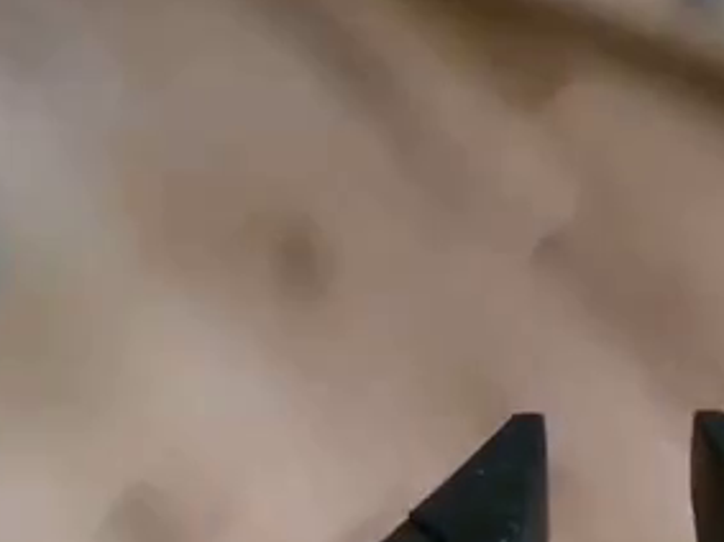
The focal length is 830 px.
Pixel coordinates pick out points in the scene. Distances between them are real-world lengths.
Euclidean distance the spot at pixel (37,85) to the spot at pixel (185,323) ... 14 cm
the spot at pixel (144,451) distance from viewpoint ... 32 cm
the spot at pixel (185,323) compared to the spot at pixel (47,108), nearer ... the spot at pixel (185,323)
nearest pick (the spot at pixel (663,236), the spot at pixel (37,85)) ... the spot at pixel (663,236)
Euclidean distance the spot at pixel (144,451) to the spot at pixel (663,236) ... 22 cm
